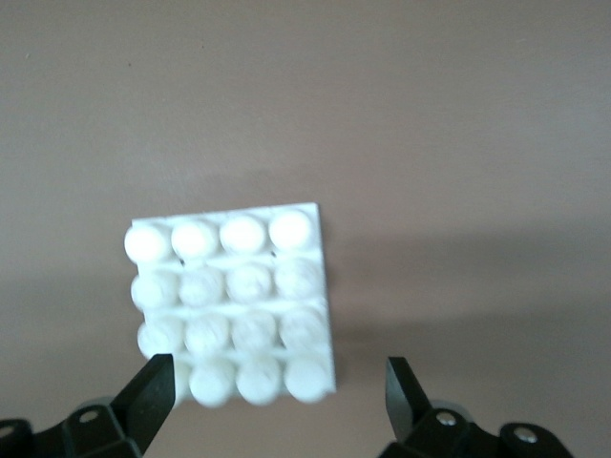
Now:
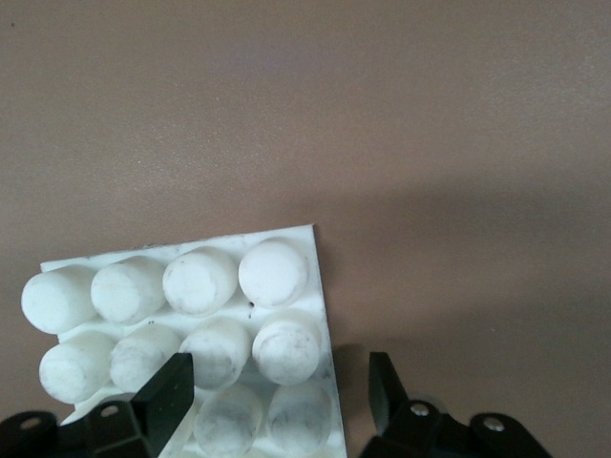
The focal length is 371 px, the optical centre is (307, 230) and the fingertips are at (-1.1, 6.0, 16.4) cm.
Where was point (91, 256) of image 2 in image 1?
[167, 217]
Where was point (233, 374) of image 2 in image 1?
[261, 295]
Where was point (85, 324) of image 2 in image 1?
[162, 263]
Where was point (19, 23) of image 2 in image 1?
[134, 64]
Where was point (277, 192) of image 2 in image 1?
[295, 182]
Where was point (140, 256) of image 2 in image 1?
[203, 217]
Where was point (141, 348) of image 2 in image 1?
[203, 277]
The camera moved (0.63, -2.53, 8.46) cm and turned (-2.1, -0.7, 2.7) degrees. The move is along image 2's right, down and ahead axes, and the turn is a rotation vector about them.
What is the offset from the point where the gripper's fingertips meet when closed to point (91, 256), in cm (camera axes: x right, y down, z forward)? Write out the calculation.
Same point in image 1: (167, 217)
Lens distortion: small
With the camera's turn undone = (167, 217) rotated by (2.1, 0.7, -2.7) degrees = (171, 210)
Shift in x = 171 - 91 = 80 px
Pixels from centre = 171 - 307 = -136 px
Depth = (focal length * move right - pixels from centre * move ahead) / shift = (371 * 0.63 - (-136) * 8.46) / 80 = (233.73 - (-1150.56)) / 80 = 1384.29 / 80 = 17.3 cm
Right of the camera: about -10.3 cm
Down from the camera: about 1.2 cm
From the fingertips = (right, down, depth) - fingertips = (-10.3, 1.2, 17.3) - (-1.1, 6.0, 16.4) = (-9.2, -4.8, 0.9) cm
Between the fingers? no
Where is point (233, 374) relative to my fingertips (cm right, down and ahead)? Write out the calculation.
Same point in image 1: (261, 295)
Lens distortion: small
With the camera's turn undone = (261, 295) rotated by (2.1, 0.7, -2.7) degrees = (269, 283)
Shift in y = 283 - 374 = -91 px
Pixels from centre = 283 - 230 = 53 px
Depth = (focal length * move down - pixels from centre * move ahead) / shift = (371 * (-2.53) - 53 * 8.46) / (-91) = (-938.63 - 448.38) / (-91) = -1387.01 / (-91) = 15.2 cm
Right of the camera = (x - centre x) * depth / focal length = (233 - 307) * 15.2 / 371 = -3.0 cm
Down from the camera = (y - centre y) * depth / focal length = (374 - 230) * 15.2 / 371 = 5.9 cm
From the fingertips = (right, down, depth) - fingertips = (-3.0, 5.9, 15.2) - (-1.1, 6.0, 16.4) = (-1.9, -0.1, -1.2) cm
Between the fingers? maybe
